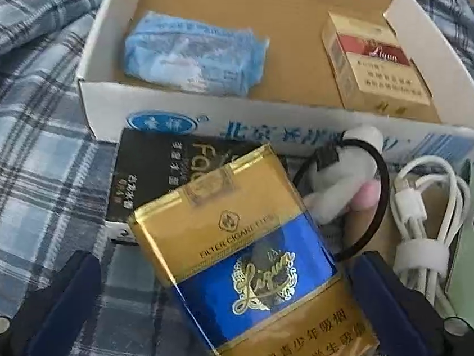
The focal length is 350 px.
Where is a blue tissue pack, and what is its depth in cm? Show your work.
Pixel: (194, 54)
Edge pixels: (123, 43), (263, 69)
Apparent size = √((263 - 123)² + (69 - 43)²) = 142 px
Real size ≈ 8.1 cm
Depth = focal length × real size / apparent size = 350 × 8.1 / 142 = 20.0 cm
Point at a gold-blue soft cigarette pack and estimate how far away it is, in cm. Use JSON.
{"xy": [261, 274], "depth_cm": 10.8}
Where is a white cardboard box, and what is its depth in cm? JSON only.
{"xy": [171, 125], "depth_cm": 15.4}
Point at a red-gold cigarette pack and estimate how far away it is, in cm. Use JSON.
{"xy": [377, 74], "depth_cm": 20.1}
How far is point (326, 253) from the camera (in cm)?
11.2
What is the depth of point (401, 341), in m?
0.07
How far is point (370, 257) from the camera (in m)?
0.10
